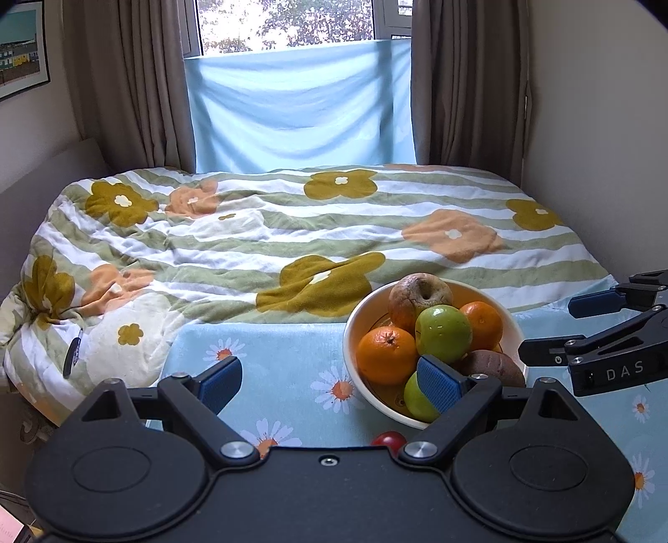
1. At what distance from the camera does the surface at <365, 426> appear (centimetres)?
About 27.4 cm.
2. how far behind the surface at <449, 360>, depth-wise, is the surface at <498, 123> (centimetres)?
About 90.9 cm.
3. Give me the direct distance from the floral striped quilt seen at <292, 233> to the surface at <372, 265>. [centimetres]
About 30.2 cm.
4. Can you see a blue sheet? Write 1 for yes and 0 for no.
1
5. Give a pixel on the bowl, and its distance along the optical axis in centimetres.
<355, 330>, 33.1 cm
